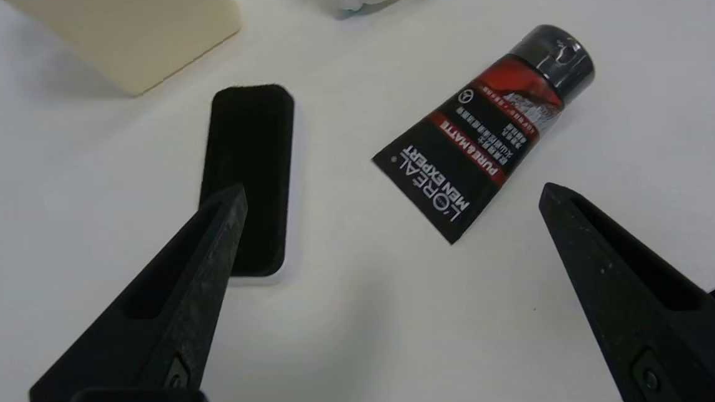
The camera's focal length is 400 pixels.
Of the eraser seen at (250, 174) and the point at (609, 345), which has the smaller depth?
the point at (609, 345)
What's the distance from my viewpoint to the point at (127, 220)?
roughly 11.3 inches
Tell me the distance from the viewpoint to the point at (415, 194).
roughly 10.0 inches
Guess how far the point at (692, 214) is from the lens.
roughly 9.1 inches
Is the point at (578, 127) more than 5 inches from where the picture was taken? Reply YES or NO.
YES
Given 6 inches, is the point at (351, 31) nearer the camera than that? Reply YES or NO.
NO
